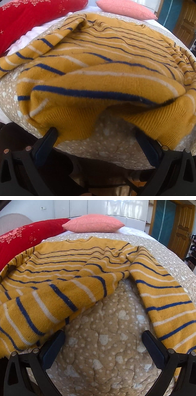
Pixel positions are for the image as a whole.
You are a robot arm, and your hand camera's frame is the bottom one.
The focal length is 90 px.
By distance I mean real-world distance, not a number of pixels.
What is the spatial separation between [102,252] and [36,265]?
0.195m

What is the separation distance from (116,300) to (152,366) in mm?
102

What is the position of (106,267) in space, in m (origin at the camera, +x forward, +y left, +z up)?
(0.169, -0.015, 0.057)

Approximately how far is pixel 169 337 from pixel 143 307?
5.7cm

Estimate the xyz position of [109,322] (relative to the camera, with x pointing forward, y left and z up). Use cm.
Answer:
(11.0, -1.4, -3.0)

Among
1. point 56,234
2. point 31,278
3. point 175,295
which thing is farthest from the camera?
point 56,234

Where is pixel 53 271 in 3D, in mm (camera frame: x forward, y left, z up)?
(184, 100, 60)

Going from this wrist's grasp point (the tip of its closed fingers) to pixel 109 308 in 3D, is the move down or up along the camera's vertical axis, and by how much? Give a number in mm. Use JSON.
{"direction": "up", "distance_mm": 30}

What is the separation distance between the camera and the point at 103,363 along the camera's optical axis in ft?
0.264

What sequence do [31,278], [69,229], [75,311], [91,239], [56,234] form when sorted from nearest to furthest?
[75,311]
[31,278]
[91,239]
[69,229]
[56,234]

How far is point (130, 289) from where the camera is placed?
146 mm

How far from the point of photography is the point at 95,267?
15.8 cm

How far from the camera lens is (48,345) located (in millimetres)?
69

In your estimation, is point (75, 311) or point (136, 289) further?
point (136, 289)

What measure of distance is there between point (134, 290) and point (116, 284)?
0.115 ft

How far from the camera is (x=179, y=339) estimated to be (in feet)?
0.254

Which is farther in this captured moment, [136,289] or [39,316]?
[136,289]

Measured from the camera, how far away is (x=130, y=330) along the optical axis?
0.102m

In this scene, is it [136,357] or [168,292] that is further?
[168,292]

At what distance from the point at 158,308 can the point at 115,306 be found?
0.062 metres

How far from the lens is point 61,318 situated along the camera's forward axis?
8.8 cm

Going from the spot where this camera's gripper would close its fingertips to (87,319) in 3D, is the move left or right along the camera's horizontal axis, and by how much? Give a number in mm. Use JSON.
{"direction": "left", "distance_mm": 22}

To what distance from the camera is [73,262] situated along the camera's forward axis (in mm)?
202

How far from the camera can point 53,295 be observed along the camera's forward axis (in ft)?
0.279

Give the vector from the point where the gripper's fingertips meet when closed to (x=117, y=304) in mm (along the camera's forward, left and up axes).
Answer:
(0, -18, 36)

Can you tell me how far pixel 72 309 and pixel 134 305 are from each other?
85mm

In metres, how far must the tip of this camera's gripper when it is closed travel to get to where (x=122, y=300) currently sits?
0.049
